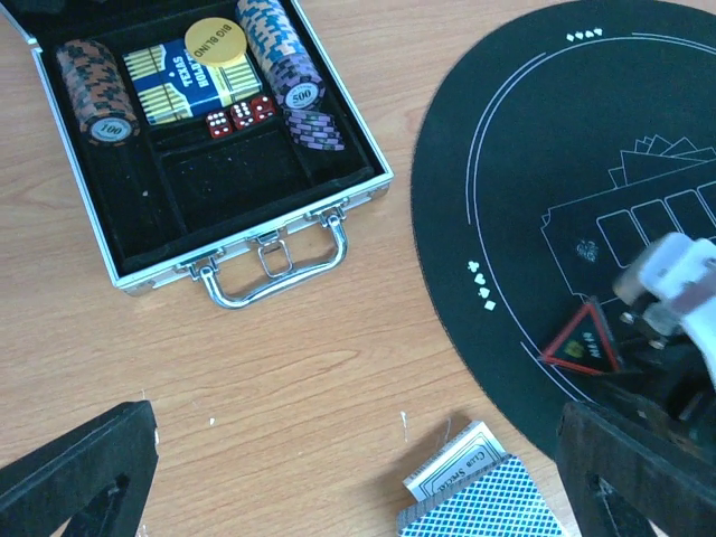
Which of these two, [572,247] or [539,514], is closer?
[539,514]

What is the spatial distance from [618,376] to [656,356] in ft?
0.103

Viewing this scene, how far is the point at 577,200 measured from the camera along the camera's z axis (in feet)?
1.198

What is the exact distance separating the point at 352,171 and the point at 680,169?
0.298 metres

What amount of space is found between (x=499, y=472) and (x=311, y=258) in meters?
0.189

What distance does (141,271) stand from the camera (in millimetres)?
281

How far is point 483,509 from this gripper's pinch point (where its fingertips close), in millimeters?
206

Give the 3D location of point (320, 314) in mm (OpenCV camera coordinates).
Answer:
(-24, 32, 318)

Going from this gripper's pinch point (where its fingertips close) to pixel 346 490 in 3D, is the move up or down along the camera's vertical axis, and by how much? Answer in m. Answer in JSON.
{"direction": "down", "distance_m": 0.109}

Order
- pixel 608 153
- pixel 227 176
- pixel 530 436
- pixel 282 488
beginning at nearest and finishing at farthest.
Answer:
1. pixel 282 488
2. pixel 530 436
3. pixel 227 176
4. pixel 608 153

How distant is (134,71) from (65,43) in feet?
0.164

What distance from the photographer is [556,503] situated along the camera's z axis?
293 millimetres

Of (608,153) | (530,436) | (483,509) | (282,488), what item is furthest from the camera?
(608,153)

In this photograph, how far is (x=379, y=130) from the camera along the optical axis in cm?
37.0

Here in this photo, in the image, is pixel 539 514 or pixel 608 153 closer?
pixel 539 514

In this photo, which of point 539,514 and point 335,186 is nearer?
point 539,514

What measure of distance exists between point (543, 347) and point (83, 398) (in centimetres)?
32.2

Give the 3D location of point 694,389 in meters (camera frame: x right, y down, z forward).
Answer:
(0.181, 0.063, 0.230)

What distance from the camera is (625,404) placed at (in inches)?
11.31

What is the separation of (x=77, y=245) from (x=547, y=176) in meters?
0.374

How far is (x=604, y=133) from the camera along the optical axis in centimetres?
38.9

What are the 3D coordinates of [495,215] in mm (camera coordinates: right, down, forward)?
(114, -45, 354)

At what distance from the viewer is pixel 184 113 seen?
333 millimetres

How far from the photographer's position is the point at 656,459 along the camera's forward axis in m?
0.065

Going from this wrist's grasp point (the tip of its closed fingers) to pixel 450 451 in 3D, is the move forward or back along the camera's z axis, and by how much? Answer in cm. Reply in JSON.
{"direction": "forward", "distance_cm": 18.5}

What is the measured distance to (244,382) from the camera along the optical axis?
298 millimetres

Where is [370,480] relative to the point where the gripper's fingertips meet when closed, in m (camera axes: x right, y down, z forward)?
(0.011, 0.104, 0.192)
